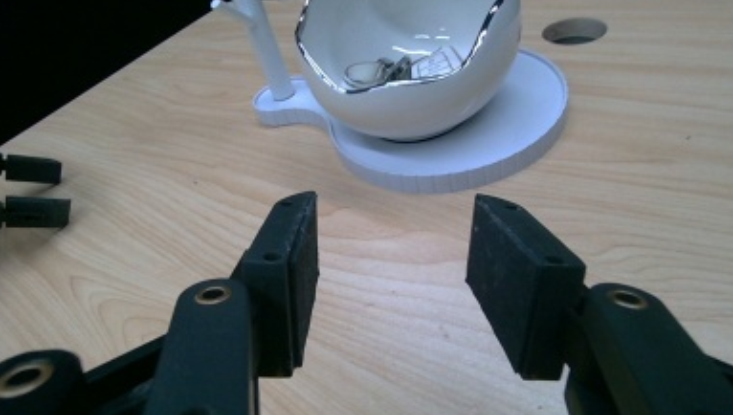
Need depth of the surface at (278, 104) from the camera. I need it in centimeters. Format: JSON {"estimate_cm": 35.9}
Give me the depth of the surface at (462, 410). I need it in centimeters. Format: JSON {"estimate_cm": 17.0}
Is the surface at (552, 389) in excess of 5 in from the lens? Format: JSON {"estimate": true}
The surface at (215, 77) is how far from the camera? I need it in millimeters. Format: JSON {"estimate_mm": 469}
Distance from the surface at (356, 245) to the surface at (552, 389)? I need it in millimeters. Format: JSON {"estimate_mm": 122}
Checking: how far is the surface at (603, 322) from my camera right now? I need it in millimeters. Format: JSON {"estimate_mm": 64}
